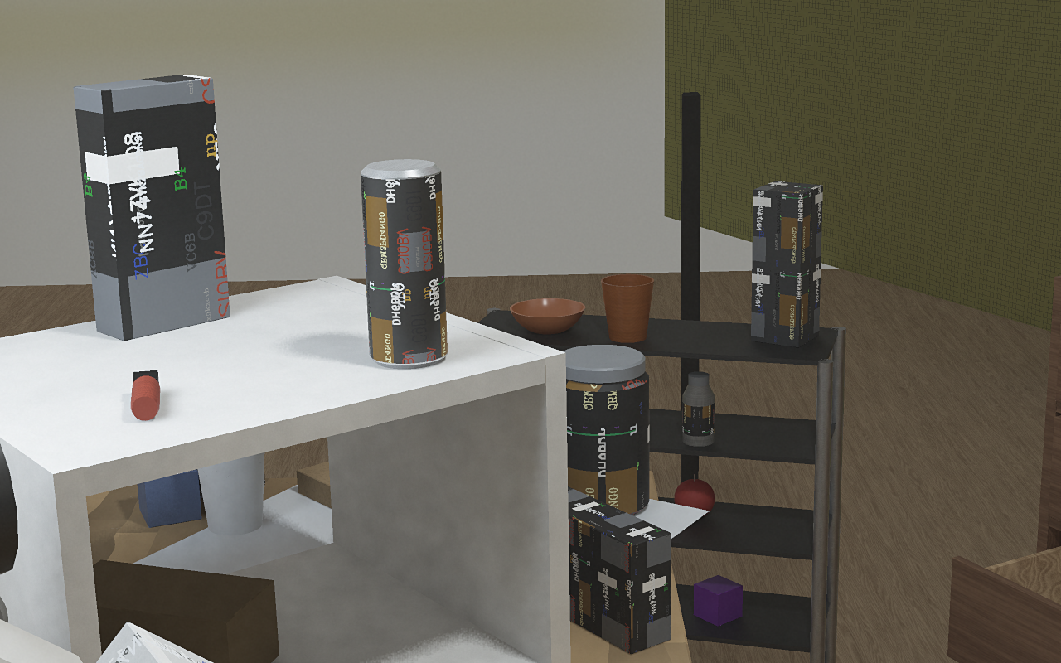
The block at pixel (171,499) and the plug at pixel (145,394): which is further from the camera?
Answer:
The block.
Depth reading at the can at pixel (404,263) in m? A rough figure will do.
Answer:
About 1.1 m.
quick q: the jar at pixel (608,425) farther from cam than pixel (1043,124)? Reply YES or NO.
Answer:
NO.
what depth is pixel (605,394) at
I need it in m. A rough figure will do.
Answer:
About 1.5 m.
Compare the depth of pixel (268,286) and pixel (120,187); which is closer to the camera?
Answer:
Pixel (120,187).
Distance from the block at pixel (171,499) to the plug at pixel (145,394) in m? A rough figure will do.
Answer:
About 0.5 m.
